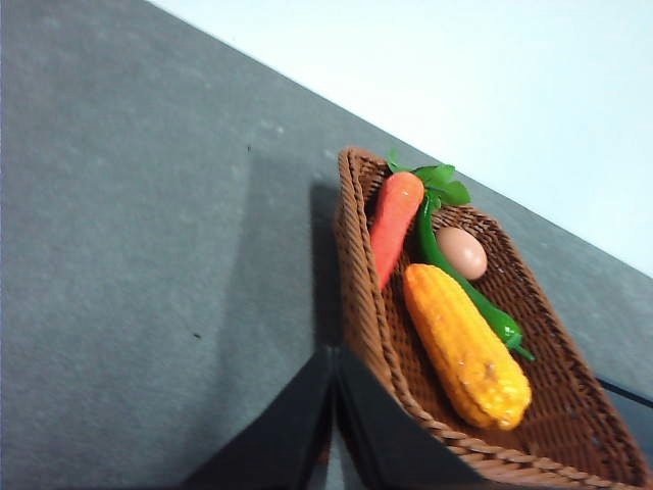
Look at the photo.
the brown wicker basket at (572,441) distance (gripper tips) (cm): 26.3
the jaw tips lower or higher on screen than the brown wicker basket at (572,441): higher
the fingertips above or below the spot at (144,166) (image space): below
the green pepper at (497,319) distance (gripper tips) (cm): 27.8
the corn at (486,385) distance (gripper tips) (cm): 18.8
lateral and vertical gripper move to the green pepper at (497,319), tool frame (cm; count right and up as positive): [12.8, -11.3]
